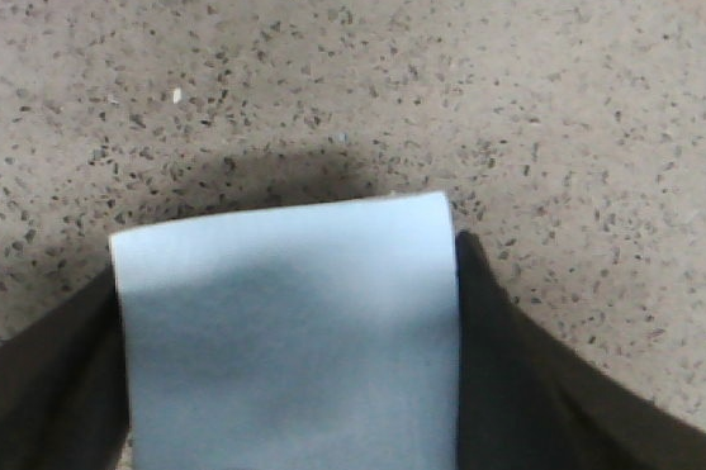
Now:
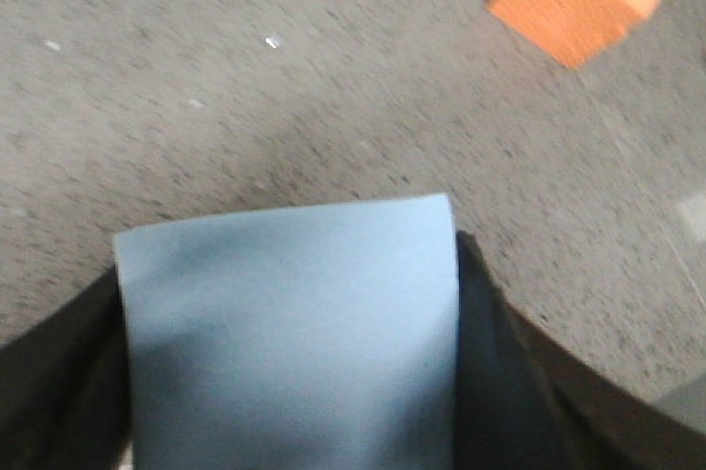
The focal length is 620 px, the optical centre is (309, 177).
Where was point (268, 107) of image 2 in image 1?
[653, 345]
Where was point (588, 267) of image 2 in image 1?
out of view
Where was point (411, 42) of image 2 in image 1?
out of view
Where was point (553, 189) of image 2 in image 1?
out of view
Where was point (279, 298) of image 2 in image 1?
moved
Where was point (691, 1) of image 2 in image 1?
out of view
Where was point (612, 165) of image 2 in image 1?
out of view
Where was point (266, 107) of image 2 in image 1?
[651, 345]
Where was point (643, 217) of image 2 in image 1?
out of view
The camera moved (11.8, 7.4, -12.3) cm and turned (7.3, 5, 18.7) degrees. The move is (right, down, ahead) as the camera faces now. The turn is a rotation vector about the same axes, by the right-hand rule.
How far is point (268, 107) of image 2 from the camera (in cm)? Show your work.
In image 1: (653, 345)
Lens distortion: small
Corrected for the turn = (653, 345) rotated by (-7.3, -5, -18.7) degrees = (642, 311)
Parallax in x = 642 − 268 = 374 px
Pixels from centre = 642 − 309 = 333 px
Depth = (focal length × move right − pixels from centre × move ahead) ÷ parallax = (620 × 11.8 − 333 × (-12.3)) ÷ 374 = (7316 − (-4095.9)) ÷ 374 = 11411.9 ÷ 374 = 30.5 cm
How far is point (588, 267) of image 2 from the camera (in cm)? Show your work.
In image 1: out of view, so can't triangulate
Depth by eye ≈ 31.6 cm
